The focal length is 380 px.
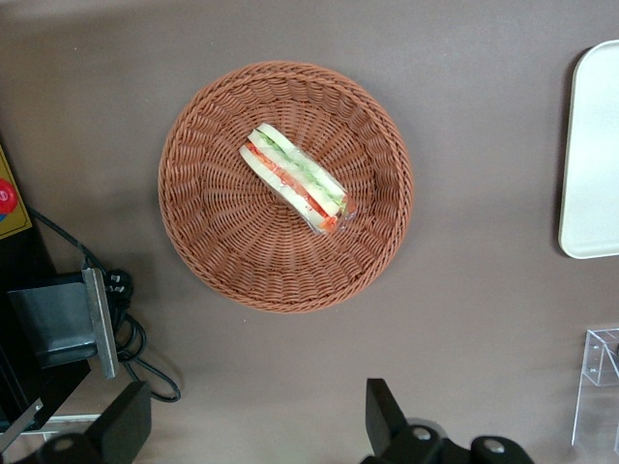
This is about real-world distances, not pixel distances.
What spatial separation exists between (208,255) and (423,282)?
29.3cm

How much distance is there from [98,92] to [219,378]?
42.5 cm

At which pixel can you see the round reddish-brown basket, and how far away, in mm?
(213, 243), 487 mm

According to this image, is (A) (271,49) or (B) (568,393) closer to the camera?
(A) (271,49)

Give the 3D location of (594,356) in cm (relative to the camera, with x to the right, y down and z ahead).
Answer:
(42.1, 17.8, 55.7)

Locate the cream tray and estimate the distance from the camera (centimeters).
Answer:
(590, 144), 46.1 centimeters

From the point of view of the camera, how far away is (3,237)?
439 mm

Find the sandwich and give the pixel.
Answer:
[295,180]

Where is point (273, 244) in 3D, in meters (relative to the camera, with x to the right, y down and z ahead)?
(-0.051, 0.010, 0.494)

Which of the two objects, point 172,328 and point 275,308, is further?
point 172,328

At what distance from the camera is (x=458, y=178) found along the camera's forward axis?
0.479 meters

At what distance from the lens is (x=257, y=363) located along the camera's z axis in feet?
1.843

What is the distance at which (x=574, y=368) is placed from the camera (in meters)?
0.564

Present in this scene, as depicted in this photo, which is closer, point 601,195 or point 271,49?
point 271,49

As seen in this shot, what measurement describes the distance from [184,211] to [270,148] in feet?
0.444

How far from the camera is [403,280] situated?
521 mm

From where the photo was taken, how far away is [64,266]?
1.692ft

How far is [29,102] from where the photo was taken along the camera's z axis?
1.486ft

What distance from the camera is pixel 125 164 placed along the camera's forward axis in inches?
18.68

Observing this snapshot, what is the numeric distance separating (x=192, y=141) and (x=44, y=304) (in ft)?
0.910
